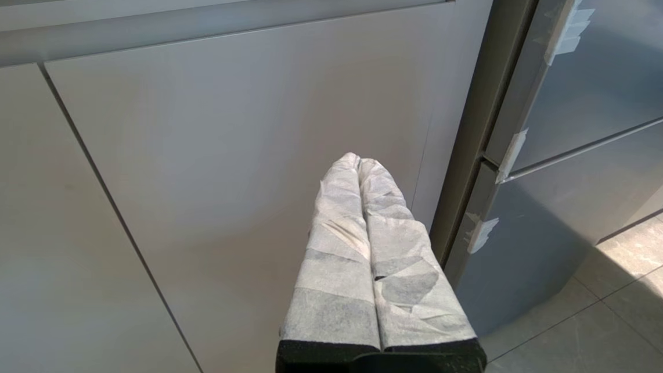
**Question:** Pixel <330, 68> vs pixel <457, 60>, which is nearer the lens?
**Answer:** pixel <330, 68>

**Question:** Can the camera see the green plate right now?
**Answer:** no

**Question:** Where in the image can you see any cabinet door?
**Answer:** <242, 151>

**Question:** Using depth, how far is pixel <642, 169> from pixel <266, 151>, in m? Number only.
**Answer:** 0.963

